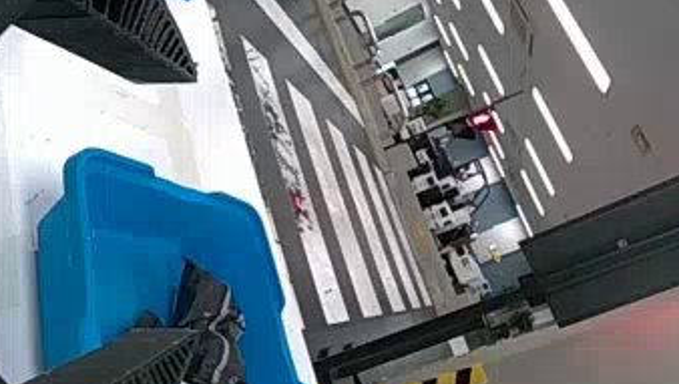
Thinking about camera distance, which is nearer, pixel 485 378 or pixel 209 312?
pixel 209 312

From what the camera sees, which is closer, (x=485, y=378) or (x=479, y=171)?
(x=485, y=378)

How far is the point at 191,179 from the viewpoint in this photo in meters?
0.55

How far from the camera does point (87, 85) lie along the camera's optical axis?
1.486ft

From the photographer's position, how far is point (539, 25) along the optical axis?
16.991 ft

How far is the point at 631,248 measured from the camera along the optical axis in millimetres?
1398

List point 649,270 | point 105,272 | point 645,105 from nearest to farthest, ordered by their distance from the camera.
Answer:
1. point 105,272
2. point 649,270
3. point 645,105

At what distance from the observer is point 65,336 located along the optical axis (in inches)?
10.85

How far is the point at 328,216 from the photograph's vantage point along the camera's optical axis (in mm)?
3568

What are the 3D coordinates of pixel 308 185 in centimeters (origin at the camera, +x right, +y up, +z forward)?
(-23.8, 4.5, 340.4)

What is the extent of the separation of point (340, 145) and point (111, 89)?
14.891ft

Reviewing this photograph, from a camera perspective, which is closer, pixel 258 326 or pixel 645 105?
pixel 258 326

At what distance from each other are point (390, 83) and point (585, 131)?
3396 millimetres

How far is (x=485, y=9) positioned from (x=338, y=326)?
5877mm

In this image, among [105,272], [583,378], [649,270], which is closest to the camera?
[105,272]

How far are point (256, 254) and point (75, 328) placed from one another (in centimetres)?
22.8

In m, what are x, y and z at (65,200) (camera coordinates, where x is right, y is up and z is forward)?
(-0.180, -0.005, 0.292)

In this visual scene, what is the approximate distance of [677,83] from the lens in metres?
3.02

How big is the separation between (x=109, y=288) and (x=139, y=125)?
0.683ft

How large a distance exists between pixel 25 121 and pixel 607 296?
1.70 m

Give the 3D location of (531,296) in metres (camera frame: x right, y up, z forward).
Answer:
(0.663, -0.361, 1.469)

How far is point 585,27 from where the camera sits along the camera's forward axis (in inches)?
158.51

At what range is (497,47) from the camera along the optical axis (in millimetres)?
6795
